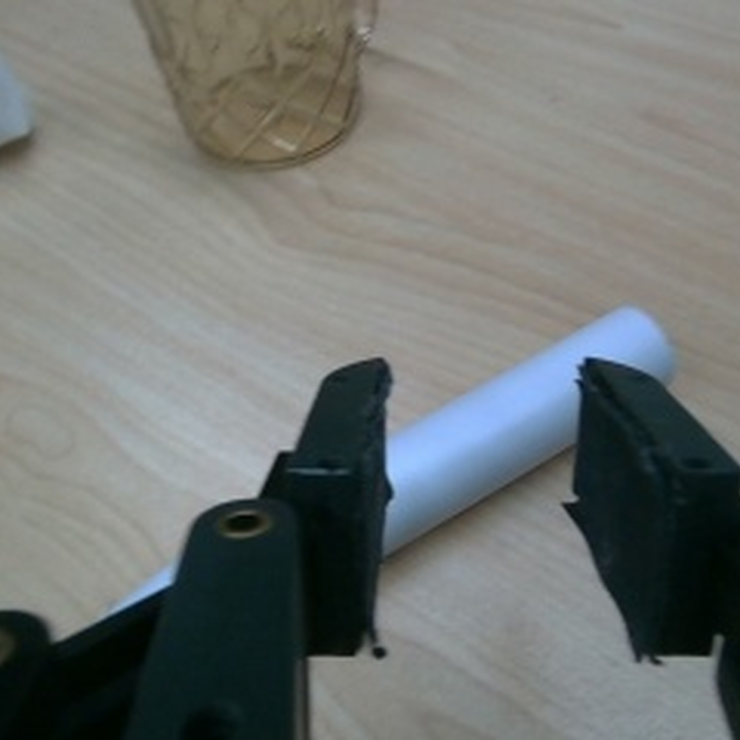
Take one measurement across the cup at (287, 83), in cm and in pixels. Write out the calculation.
Real size ≈ 6.8 cm
Opposite edges: (168, 83), (359, 83)
Size in the image = 359 - 168 = 191 px
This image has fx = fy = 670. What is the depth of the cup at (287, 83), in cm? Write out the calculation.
Depth = focal length × real size / size in the image = 670 × 6.8 / 191 = 23.9 cm
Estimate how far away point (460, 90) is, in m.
0.276
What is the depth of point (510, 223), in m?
0.232
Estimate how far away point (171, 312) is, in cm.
21.5
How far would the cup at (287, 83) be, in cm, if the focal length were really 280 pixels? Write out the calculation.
Depth = focal length × real size / size in the image = 280 × 6.8 / 191 = 10.0 cm
